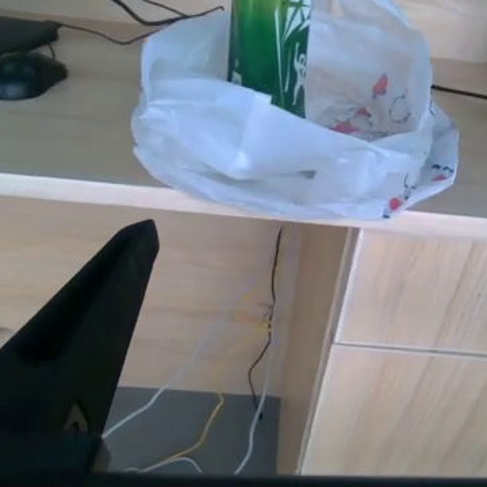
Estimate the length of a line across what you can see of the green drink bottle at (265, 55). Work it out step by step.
Real span ≈ 5.9 cm
Opposite edges: (229, 54), (306, 58)
Apparent span = √((306 - 229)² + (58 - 54)²) = 77 px
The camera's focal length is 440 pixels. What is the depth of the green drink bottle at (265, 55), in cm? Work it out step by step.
Distance from the camera = focal length × real span / apparent span = 440 × 5.9 / 77 = 33.7 cm
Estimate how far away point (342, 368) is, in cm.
43.2
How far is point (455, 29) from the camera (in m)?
0.687
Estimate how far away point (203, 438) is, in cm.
106.7
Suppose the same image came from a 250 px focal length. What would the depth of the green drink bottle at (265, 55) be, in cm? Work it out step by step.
Distance from the camera = focal length × real span / apparent span = 250 × 5.9 / 77 = 19.2 cm
